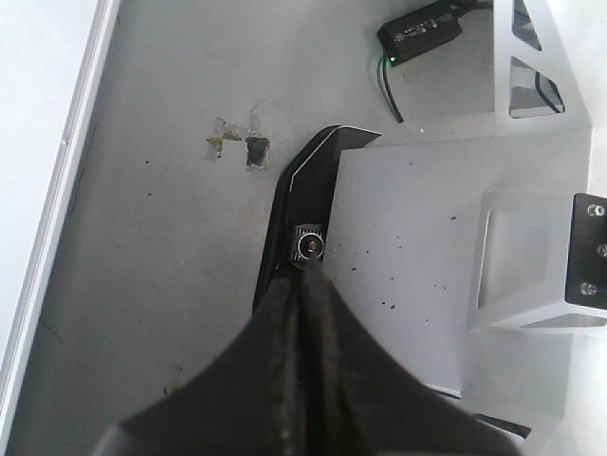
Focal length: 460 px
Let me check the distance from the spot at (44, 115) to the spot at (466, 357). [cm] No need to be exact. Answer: 46 centimeters
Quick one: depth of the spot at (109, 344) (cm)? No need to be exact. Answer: 95 centimeters
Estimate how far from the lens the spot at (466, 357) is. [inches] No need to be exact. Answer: 20 inches
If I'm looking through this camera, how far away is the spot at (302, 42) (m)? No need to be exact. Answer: 1.10 meters
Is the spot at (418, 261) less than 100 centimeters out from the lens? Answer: yep
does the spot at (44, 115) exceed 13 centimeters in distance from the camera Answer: yep
